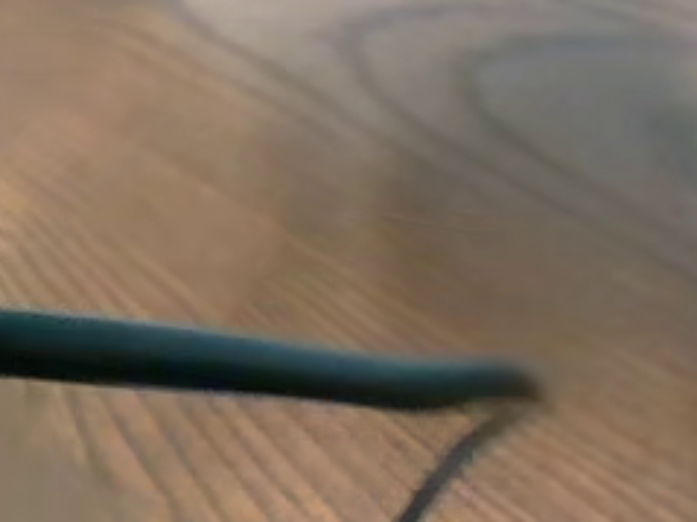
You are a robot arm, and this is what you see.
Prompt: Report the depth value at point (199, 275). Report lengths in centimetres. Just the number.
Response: 44.7

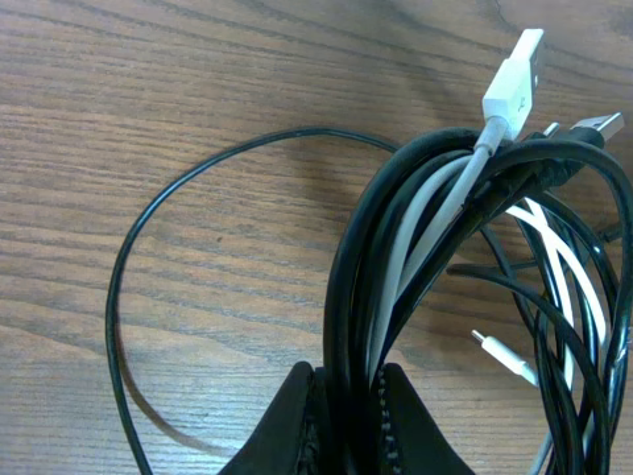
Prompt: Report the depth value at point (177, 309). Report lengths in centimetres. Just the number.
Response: 25.0

